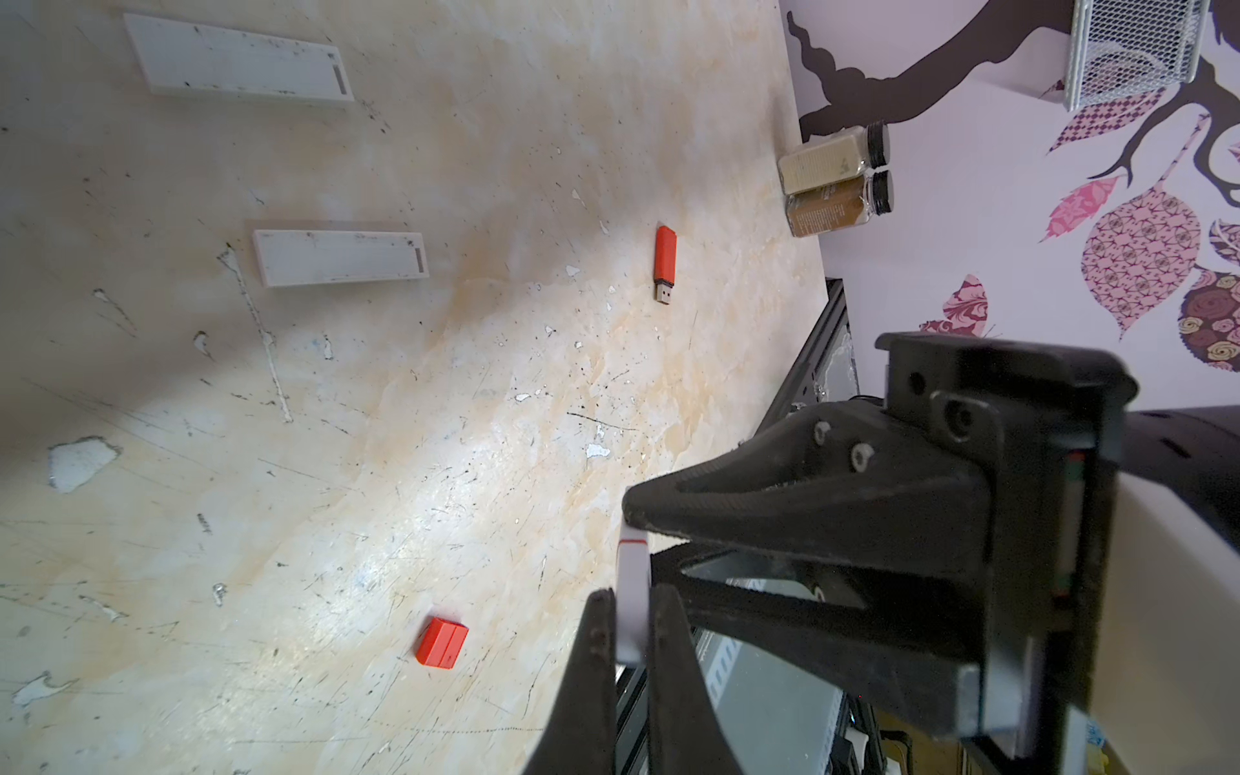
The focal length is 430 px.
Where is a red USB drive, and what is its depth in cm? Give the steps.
Pixel: (666, 266)
Endpoints: (663, 303), (666, 226)
Apparent size = sqrt((666 - 663)^2 + (303 - 226)^2) = 77 px
Physical size: about 5.4 cm
Depth = focal length * physical size / apparent size = 430 * 5.4 / 77 = 30.2 cm
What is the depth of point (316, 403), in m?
0.159
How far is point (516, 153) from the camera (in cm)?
22.7
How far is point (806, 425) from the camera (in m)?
0.137
